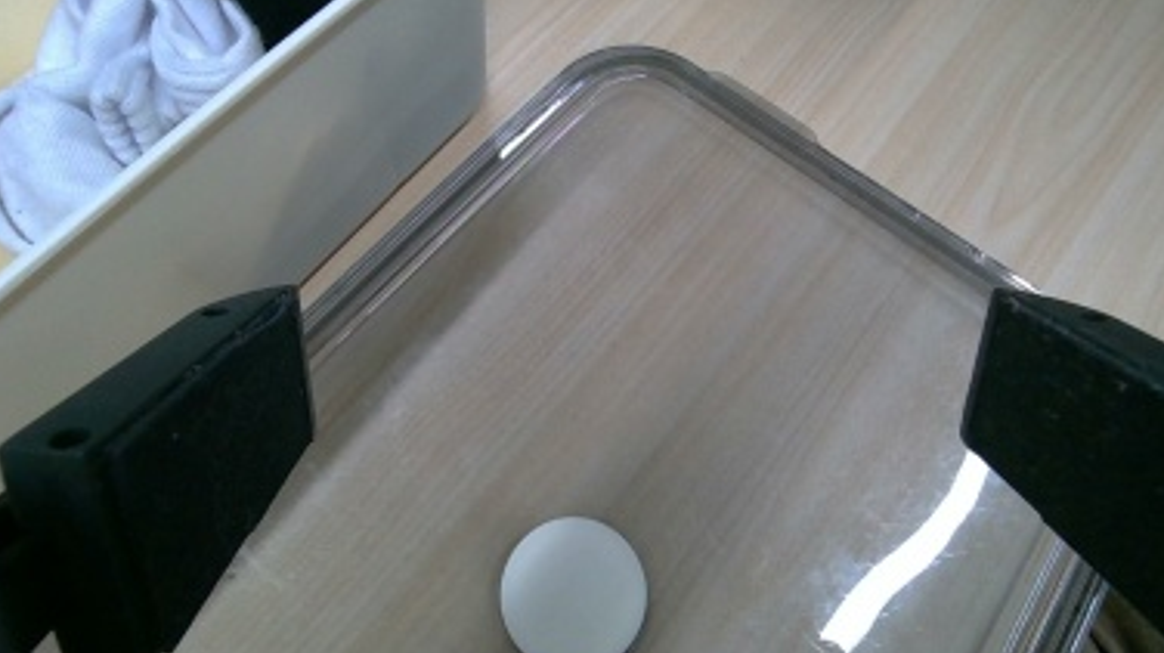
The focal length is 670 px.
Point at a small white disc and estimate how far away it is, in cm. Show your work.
Location: (574, 577)
Edges: (503, 595), (645, 595)
Span in pixels = 645 - 503 = 142 px
True span ≈ 3.4 cm
Distance from the camera = focal length × true span / span in pixels = 670 × 3.4 / 142 = 16.0 cm
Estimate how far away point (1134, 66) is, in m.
0.239
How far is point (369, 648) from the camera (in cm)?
16.0
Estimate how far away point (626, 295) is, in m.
0.196
